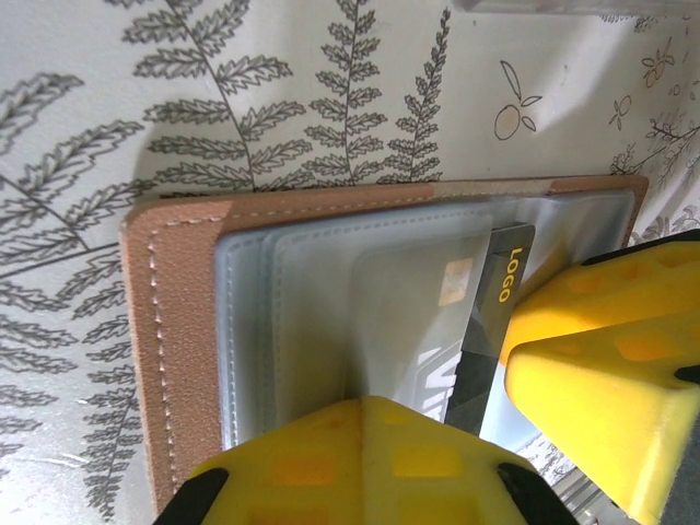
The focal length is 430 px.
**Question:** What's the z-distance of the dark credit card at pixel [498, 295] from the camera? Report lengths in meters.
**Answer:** 0.110

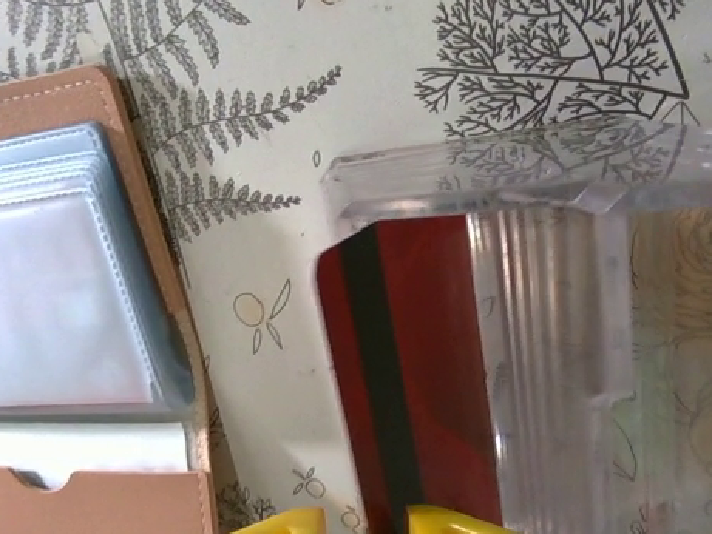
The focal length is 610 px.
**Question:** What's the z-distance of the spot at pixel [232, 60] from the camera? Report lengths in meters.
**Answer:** 0.128

